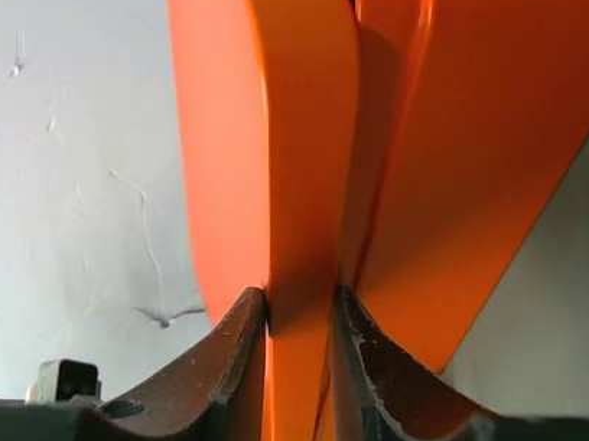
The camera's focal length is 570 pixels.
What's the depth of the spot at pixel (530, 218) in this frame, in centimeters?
Approximately 14.6 centimeters
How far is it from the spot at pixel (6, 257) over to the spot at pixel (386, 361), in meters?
Approximately 0.505 meters
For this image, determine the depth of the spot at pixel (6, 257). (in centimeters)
Approximately 51.6 centimeters
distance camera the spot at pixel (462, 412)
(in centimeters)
Approximately 7.1 centimeters
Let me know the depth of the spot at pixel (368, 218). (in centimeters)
Approximately 12.4 centimeters
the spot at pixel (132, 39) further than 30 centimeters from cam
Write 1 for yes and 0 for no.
1
